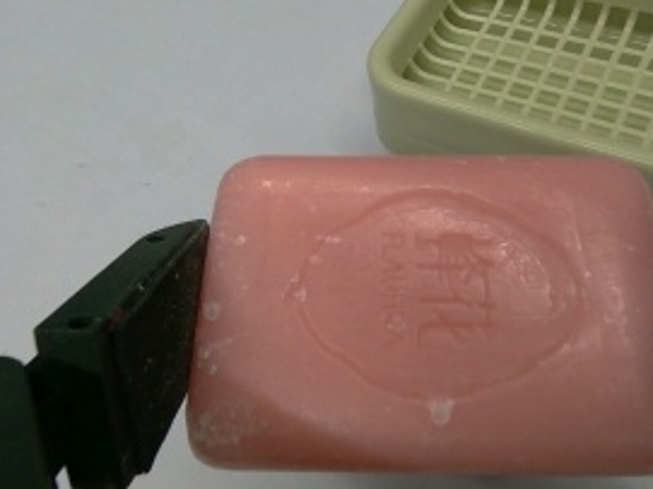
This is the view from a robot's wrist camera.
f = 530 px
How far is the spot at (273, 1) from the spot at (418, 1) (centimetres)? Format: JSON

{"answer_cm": 10}

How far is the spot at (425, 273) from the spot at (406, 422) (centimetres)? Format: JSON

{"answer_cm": 2}

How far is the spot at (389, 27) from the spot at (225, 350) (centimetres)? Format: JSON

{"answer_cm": 14}

